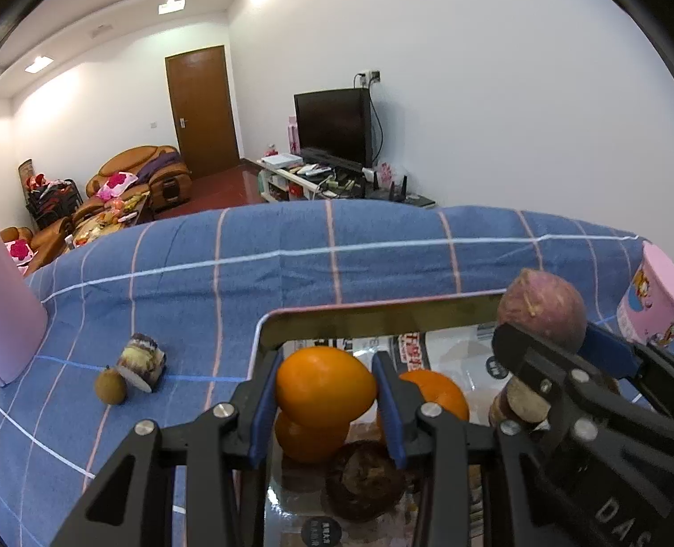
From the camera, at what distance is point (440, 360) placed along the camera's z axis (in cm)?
16.2

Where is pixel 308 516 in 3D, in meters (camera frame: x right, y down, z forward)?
(-0.012, 0.115, 0.090)

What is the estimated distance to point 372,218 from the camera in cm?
20.4

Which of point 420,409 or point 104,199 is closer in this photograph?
point 420,409

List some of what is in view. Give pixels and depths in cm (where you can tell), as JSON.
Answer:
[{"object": "small brown fruit", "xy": [110, 386], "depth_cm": 12.8}, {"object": "dark brown fruit", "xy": [363, 479], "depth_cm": 8.9}, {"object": "pink board", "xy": [5, 297]}, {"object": "gold metal tray", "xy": [379, 320], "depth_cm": 15.8}]

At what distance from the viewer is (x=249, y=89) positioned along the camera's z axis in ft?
9.078

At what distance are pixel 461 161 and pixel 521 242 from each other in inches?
40.83

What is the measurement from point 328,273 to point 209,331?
98mm

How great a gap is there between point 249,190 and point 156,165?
49.66 inches

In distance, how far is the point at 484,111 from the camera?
828mm

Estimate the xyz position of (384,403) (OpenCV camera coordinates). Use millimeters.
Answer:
(17, 47, 89)

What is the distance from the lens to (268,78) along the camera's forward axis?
2.236 m

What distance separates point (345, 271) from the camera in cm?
19.2

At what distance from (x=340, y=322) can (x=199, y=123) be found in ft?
14.081

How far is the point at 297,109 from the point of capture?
5.484ft

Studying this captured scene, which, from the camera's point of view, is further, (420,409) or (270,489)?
(270,489)

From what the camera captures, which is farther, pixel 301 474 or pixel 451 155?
pixel 451 155

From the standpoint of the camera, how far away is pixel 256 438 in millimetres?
65
